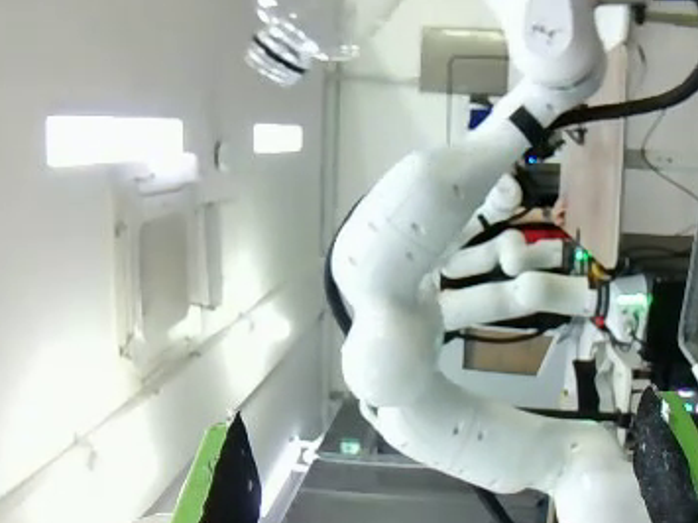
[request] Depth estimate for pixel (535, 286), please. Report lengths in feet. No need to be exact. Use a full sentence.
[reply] The camera depth at pixel (535, 286) is 6 feet.
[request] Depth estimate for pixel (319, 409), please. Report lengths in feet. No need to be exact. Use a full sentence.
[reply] The camera depth at pixel (319, 409) is 19 feet.
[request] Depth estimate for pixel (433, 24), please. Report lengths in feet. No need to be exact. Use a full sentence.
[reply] The camera depth at pixel (433, 24) is 17 feet.
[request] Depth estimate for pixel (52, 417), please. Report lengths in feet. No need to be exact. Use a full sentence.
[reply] The camera depth at pixel (52, 417) is 7 feet.
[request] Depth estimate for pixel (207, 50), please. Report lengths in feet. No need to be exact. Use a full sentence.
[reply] The camera depth at pixel (207, 50) is 11 feet.
